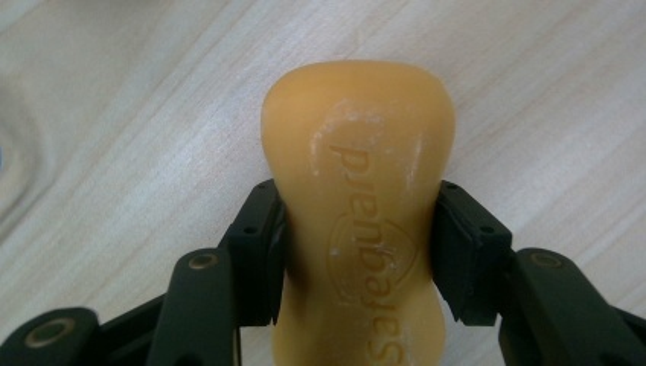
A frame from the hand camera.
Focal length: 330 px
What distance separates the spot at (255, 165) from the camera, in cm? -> roughly 11.0 centimetres
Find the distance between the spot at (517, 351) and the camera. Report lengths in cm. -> roughly 6.7 centimetres
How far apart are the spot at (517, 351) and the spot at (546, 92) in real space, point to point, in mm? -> roughly 84 millimetres
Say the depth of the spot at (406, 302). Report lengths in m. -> roughly 0.083 metres
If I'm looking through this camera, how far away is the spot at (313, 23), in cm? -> roughly 10.3 centimetres
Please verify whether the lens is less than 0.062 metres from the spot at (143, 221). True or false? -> false
